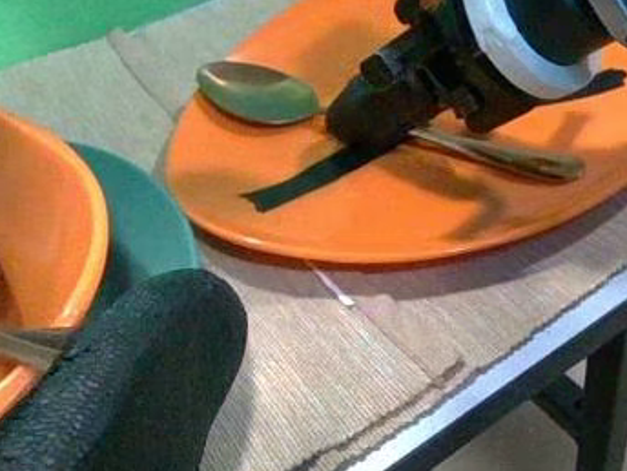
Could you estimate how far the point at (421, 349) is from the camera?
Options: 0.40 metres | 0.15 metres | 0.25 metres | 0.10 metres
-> 0.25 metres
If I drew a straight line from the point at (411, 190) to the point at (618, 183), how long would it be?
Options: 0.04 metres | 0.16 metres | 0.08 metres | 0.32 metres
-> 0.08 metres
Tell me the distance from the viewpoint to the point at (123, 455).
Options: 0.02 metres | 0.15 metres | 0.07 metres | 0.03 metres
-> 0.07 metres
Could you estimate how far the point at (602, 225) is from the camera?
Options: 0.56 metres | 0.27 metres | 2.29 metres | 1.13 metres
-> 0.27 metres
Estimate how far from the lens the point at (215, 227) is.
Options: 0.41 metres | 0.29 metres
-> 0.29 metres
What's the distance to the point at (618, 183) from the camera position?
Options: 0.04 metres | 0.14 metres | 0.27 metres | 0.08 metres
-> 0.27 metres
